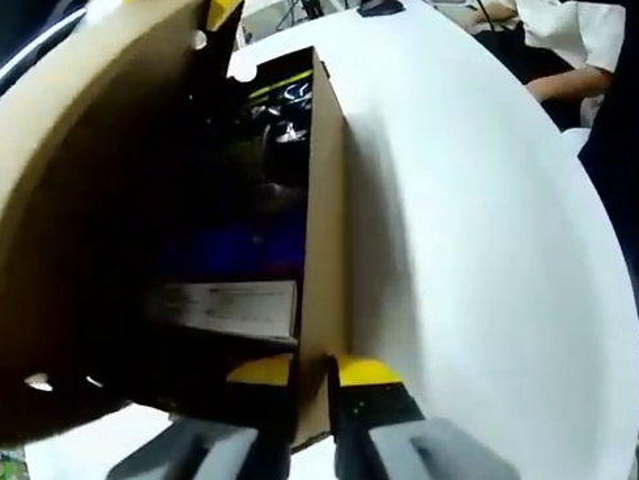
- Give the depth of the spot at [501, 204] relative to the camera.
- The depth is 17.8 centimeters.
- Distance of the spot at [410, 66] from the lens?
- 29.8 centimeters.
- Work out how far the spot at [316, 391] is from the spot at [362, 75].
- 36.2 centimeters
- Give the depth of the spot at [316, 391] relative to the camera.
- Approximately 10.1 centimeters.
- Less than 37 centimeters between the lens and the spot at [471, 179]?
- yes
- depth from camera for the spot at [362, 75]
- 31.9 centimeters, roughly.
